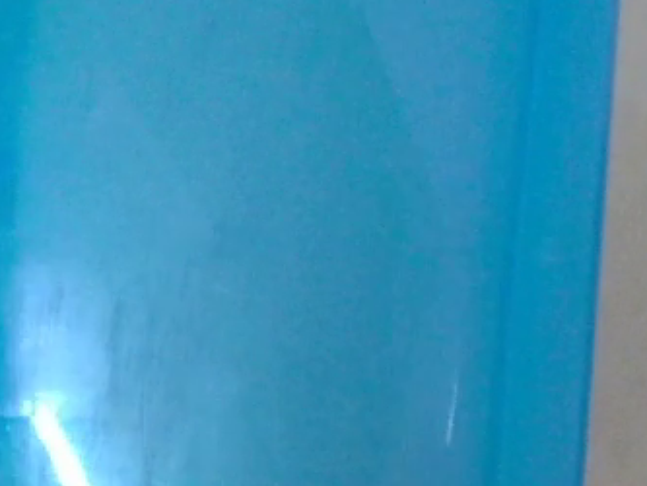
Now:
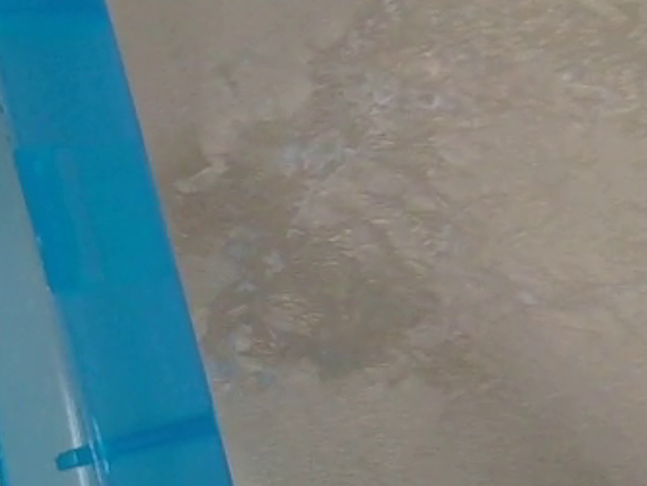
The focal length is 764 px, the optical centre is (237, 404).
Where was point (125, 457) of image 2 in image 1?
moved
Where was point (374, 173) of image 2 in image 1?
out of view
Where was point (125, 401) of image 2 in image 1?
moved
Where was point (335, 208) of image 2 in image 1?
out of view
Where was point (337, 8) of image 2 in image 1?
out of view
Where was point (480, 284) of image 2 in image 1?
out of view
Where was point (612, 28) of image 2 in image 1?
out of view
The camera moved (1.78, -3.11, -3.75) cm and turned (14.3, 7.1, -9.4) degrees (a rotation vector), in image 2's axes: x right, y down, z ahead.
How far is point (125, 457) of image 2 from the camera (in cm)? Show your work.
Same point in image 1: it moved, so can't triangulate
Estimated depth ≈ 7.1 cm
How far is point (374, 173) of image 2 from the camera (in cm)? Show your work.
Same point in image 1: out of view, so can't triangulate
Estimated depth ≈ 20.7 cm
